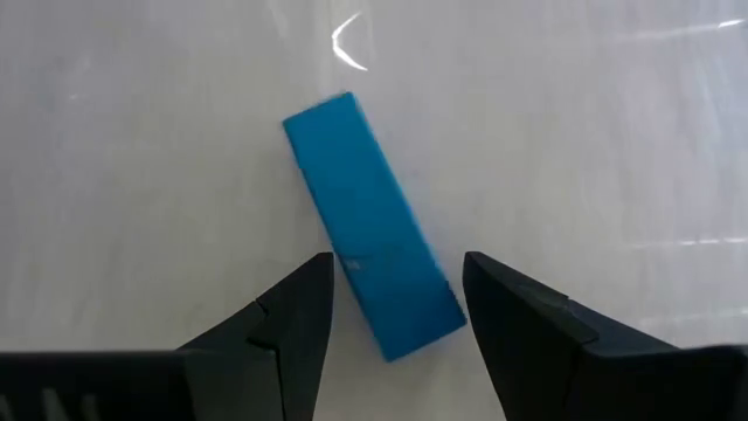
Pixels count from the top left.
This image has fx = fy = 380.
the blue block width across = 20 mm
the blue block depth estimate = 91 mm
the blue block longest dimension = 64 mm
